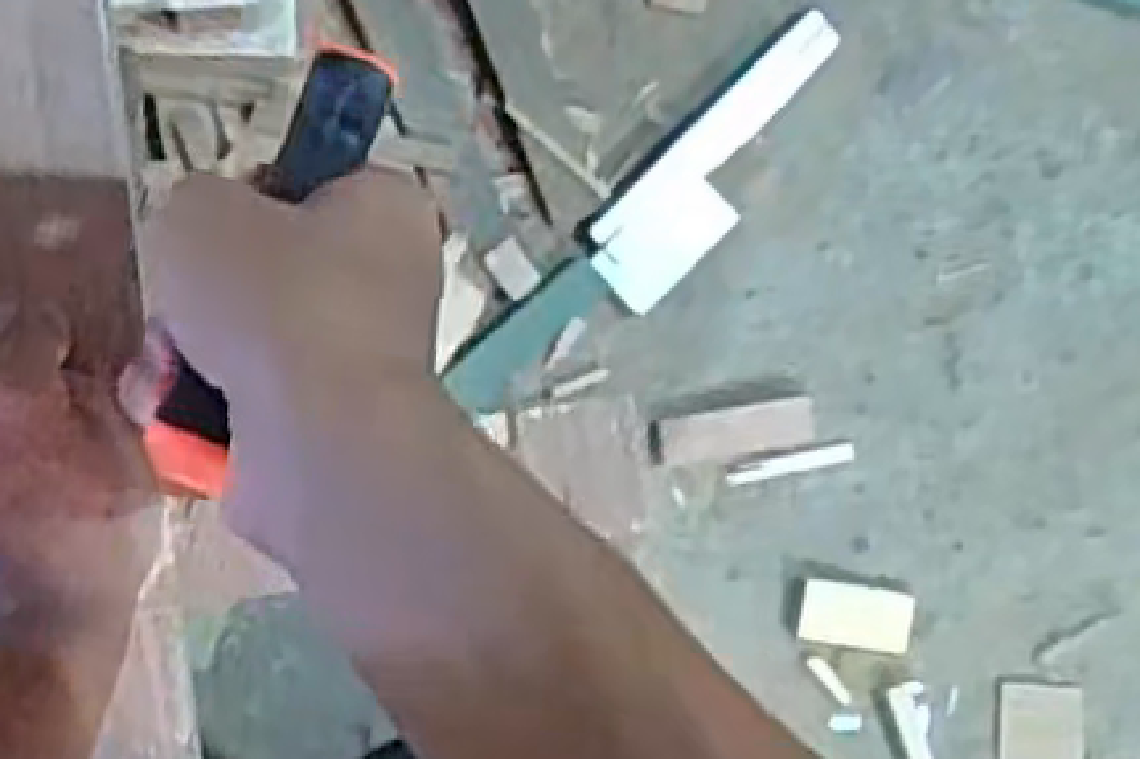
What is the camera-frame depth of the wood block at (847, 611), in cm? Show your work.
Edges: (798, 609), (913, 625)
Real span across the view ≈ 9.7 cm
Apparent span = √((913 − 798)² + (625 − 609)²) = 116 px
Focal length ≈ 1580 px
Depth = focal length × real span ÷ apparent span = 1580 × 9.7 ÷ 116 = 132.1 cm
